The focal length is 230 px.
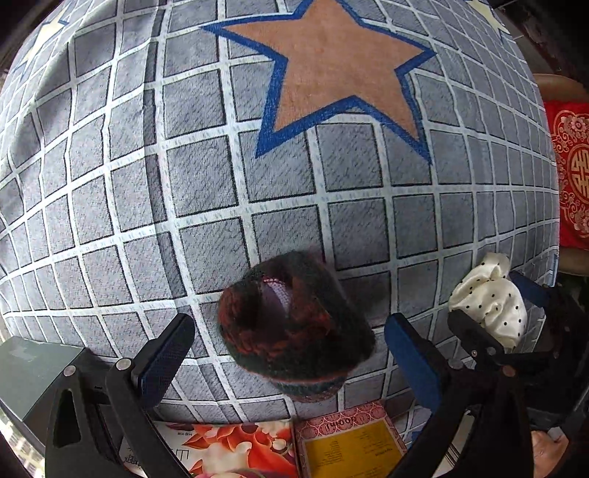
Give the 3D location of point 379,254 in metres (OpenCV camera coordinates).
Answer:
(0.052, 0.002, 0.122)

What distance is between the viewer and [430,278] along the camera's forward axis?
130 millimetres

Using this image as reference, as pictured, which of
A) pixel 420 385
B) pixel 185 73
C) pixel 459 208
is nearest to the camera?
pixel 420 385

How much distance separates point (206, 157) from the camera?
0.100m

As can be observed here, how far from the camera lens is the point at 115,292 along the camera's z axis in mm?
109

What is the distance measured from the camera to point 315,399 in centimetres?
9.3

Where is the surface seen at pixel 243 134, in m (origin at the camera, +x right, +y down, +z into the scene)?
(-0.022, -0.058, 0.100)

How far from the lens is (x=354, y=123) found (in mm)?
104

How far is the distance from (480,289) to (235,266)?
6.60 inches

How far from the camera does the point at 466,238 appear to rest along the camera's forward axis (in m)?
0.127

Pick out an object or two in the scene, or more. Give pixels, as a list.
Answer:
- yellow panel (350, 441)
- red patterned cloth (570, 165)

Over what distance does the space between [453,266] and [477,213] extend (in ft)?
0.151

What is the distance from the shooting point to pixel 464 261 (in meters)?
0.131

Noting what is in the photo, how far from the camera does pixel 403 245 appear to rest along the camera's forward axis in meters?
0.123

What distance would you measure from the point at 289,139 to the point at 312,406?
0.184m

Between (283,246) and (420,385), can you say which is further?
(283,246)

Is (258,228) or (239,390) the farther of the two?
(239,390)

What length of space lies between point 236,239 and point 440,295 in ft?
0.468
